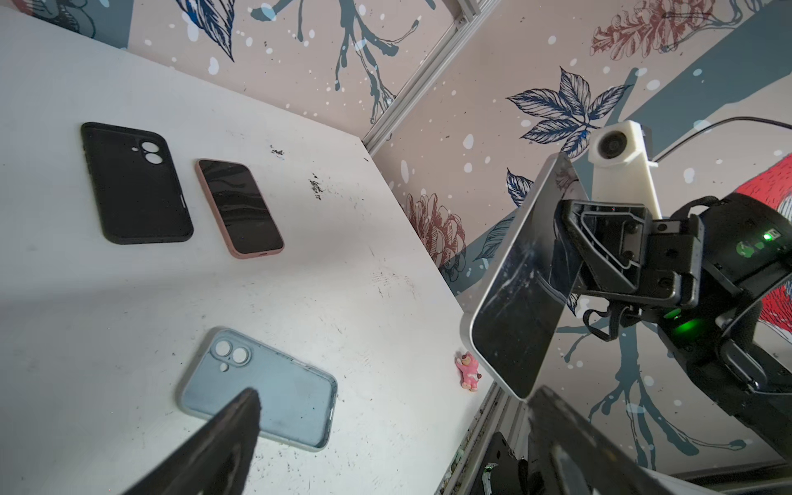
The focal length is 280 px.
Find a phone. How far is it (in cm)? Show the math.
Position in the image: (240, 210)
Edge pixels: (216, 160), (260, 255)
Span in the image = sqrt((260 - 216)^2 + (255 - 160)^2) = 105 px
True span: about 15.0 cm
Distance from the camera = focal length * true span / span in the image = 280 * 15.0 / 105 = 40.0 cm
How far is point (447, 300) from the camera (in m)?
0.658
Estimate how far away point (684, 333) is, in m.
0.250
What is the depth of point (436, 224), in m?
0.781
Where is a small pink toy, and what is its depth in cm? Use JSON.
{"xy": [471, 372], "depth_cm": 52.1}
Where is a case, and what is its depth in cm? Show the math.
Position in the image: (295, 389)
Edge pixels: (191, 365), (333, 409)
Span in the image = sqrt((333 - 191)^2 + (409 - 365)^2) = 149 px
True span: about 15.4 cm
Distance from the camera = focal length * true span / span in the image = 280 * 15.4 / 149 = 28.9 cm
